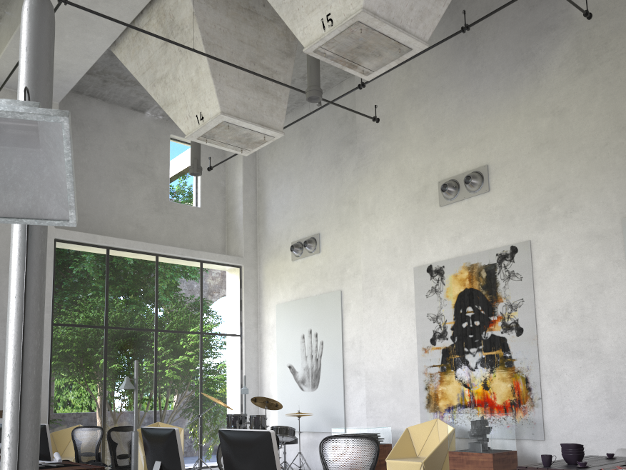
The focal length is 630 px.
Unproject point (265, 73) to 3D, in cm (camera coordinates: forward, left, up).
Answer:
(1055, 76, 258)

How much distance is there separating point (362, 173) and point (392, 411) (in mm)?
4763

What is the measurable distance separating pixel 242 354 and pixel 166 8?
26.5 feet

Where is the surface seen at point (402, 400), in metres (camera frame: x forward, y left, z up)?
(11.05, -1.63, -2.98)

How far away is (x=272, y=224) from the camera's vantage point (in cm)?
1585

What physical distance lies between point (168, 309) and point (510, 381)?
26.6 meters

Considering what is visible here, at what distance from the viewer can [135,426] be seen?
29.1 feet

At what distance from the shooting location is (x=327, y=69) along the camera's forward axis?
46.2 feet

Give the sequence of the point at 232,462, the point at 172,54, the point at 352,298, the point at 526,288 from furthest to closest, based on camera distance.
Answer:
the point at 352,298, the point at 172,54, the point at 526,288, the point at 232,462

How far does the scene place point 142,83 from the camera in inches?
446

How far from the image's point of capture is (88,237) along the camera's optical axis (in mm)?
13396

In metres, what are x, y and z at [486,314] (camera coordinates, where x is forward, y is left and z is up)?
(9.99, -2.80, -1.28)

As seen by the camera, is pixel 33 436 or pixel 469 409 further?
pixel 469 409

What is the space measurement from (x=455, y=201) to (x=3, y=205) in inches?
367

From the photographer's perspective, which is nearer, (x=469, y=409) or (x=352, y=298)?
(x=469, y=409)

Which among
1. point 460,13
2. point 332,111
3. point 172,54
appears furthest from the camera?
point 332,111

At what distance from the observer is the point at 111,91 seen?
583 inches

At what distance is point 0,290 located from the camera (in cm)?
1203

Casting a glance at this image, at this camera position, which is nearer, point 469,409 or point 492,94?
point 469,409

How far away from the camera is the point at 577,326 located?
880cm

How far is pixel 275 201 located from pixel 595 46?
8424mm

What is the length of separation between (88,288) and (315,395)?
21688mm

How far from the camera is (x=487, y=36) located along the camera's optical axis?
10990mm
